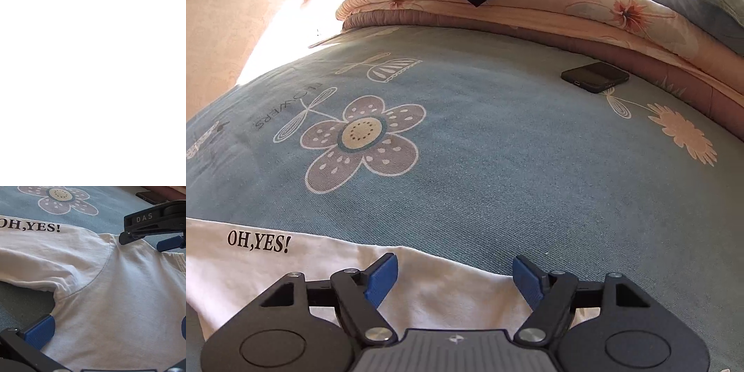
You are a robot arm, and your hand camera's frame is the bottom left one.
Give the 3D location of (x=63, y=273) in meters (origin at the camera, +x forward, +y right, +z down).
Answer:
(0.185, -0.028, -0.005)

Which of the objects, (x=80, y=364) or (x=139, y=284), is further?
(x=139, y=284)

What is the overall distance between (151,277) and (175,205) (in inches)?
4.40

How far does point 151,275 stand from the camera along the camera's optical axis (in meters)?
0.259

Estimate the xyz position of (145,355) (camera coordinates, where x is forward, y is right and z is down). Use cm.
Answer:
(16.5, 4.7, 7.1)

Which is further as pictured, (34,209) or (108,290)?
(34,209)

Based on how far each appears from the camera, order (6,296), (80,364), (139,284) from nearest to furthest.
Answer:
(80,364) → (6,296) → (139,284)

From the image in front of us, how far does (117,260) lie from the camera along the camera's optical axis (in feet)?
0.837

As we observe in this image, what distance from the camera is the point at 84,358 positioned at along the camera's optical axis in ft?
0.476

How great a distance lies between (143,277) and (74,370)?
0.514 feet

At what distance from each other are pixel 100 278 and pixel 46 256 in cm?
6.7

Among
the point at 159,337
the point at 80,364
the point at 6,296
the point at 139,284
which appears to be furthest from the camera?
the point at 139,284

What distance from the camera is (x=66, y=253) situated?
0.749 feet

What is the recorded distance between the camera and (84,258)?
0.231 meters

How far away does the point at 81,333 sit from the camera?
0.526 ft

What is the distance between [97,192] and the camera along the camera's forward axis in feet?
1.504

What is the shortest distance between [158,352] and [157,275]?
0.125 metres

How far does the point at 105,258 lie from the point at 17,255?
111mm

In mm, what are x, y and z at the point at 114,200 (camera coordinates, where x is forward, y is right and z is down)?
(467, 52, -202)

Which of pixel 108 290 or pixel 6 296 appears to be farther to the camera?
pixel 108 290

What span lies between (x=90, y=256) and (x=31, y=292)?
9.3 cm

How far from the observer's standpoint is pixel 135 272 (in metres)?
0.251

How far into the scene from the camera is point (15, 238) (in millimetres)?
225
